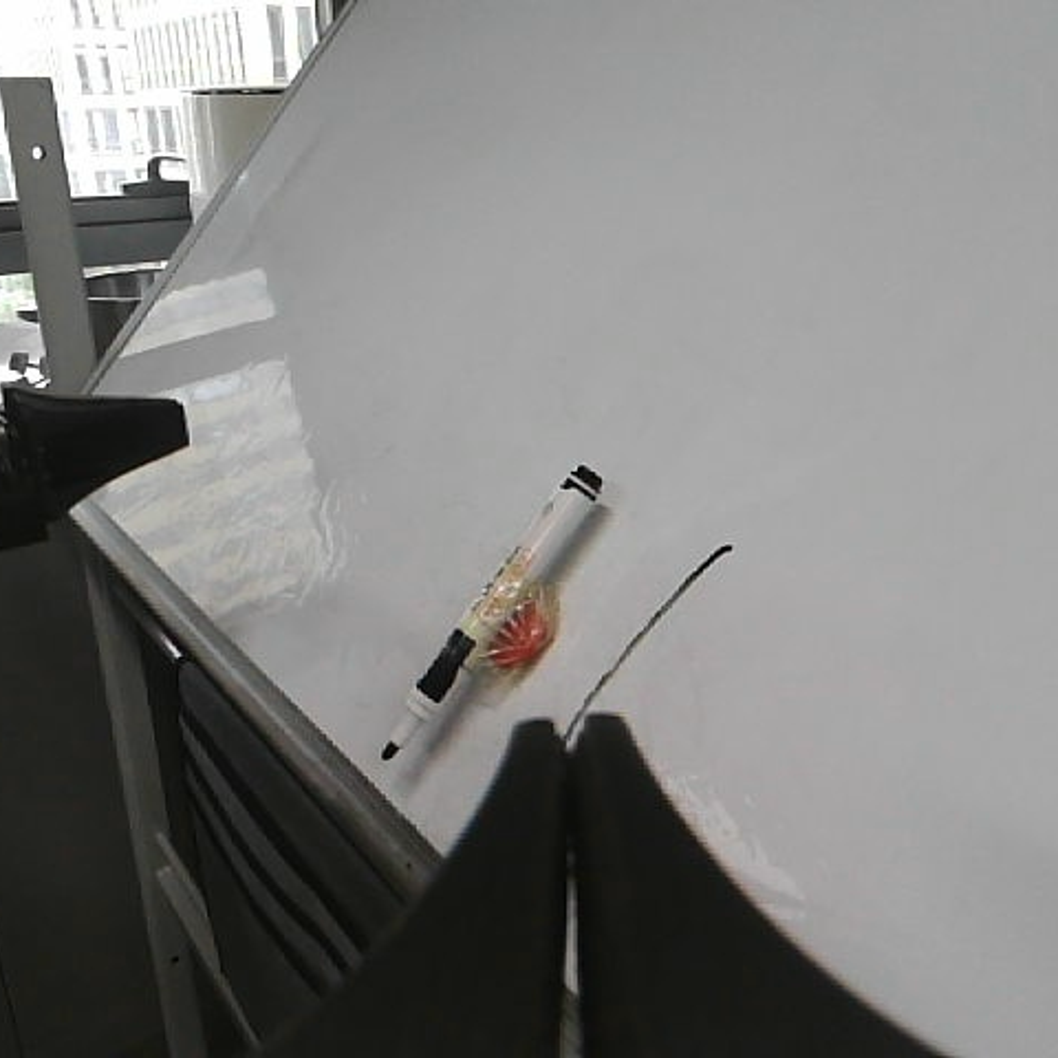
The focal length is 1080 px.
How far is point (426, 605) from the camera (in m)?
0.494
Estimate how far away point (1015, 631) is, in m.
0.320
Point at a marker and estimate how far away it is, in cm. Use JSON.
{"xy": [554, 527], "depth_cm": 42.7}
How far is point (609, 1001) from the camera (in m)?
0.065
